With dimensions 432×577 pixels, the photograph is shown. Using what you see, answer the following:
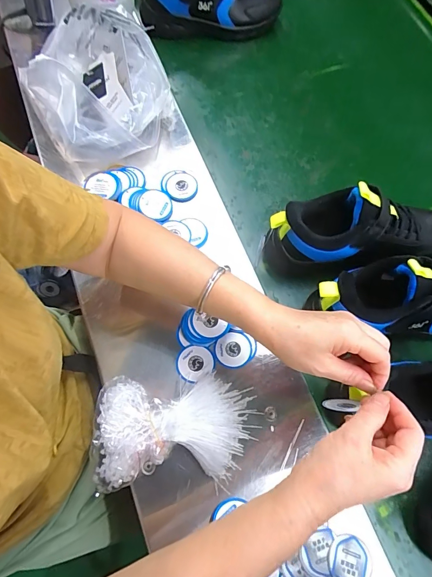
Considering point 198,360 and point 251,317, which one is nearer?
point 251,317

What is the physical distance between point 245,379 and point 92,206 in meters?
0.267

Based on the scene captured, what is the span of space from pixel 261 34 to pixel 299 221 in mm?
469

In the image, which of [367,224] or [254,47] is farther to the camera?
[254,47]

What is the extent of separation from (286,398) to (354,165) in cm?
40.4

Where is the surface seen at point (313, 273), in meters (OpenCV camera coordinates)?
(0.139, -0.021, 0.488)

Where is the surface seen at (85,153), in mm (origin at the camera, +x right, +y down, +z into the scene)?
(-190, -196, 515)

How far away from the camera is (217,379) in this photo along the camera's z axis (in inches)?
16.63

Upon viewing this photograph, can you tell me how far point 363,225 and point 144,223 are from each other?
0.265m

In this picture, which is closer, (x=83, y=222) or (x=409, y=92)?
(x=83, y=222)

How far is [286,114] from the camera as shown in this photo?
63.1 cm

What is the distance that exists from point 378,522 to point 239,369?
24.6 centimetres

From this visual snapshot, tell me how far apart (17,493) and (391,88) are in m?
0.822

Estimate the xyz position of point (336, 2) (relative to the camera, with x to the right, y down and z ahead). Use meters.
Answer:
(0.252, -0.596, 0.732)

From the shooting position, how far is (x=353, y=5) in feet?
2.395

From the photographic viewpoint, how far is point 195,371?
43.2 centimetres

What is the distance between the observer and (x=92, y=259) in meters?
0.371

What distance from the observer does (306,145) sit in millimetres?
612

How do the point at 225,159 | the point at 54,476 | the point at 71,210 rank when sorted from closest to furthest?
1. the point at 71,210
2. the point at 54,476
3. the point at 225,159

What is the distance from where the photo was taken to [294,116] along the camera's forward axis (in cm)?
62.9

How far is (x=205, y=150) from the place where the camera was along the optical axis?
59.6cm

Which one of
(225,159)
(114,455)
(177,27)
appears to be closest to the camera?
(114,455)

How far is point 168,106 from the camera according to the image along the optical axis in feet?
1.852
